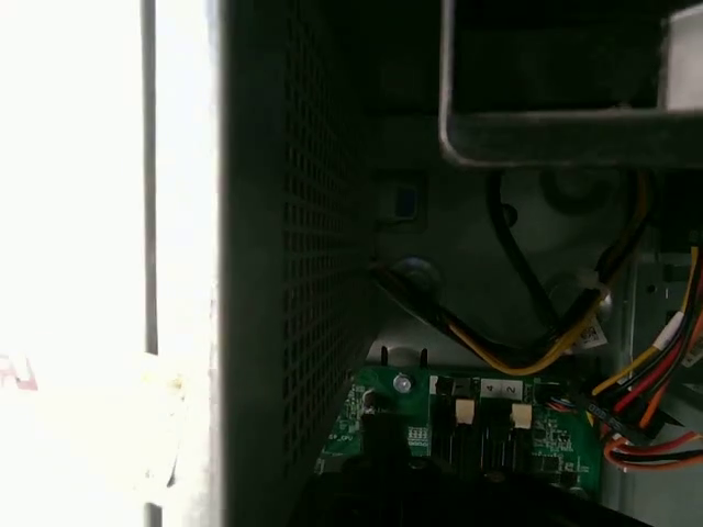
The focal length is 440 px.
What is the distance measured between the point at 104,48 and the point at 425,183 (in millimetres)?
159

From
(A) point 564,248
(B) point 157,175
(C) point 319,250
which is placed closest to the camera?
(B) point 157,175

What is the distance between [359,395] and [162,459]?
152 millimetres

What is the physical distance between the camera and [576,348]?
0.182 meters

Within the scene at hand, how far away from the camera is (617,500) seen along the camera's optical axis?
187 millimetres

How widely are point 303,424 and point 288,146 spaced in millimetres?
46

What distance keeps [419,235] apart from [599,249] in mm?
75

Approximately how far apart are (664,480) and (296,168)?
21.5cm

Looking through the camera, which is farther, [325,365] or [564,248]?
[564,248]

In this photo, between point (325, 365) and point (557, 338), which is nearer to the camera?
point (325, 365)

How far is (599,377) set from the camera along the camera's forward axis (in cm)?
18.2

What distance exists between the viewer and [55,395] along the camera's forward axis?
0.046 metres

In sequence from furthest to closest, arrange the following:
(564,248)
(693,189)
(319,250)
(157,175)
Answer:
(564,248) → (693,189) → (319,250) → (157,175)

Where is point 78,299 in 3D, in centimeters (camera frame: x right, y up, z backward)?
(-2.8, -0.3, -4.5)

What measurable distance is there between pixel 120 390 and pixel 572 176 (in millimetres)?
188

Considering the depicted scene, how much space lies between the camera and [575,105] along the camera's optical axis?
6.66 inches

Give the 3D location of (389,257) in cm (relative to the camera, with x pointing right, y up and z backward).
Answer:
(1.8, 0.6, -19.5)

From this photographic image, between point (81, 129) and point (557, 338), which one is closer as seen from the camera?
point (81, 129)

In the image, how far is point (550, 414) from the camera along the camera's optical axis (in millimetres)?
178

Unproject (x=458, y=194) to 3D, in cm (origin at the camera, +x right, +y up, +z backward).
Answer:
(4.7, 3.3, -18.8)

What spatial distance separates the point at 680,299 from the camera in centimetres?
17.0

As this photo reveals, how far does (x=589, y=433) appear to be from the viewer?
0.578ft

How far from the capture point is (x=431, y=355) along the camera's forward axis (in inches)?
7.61
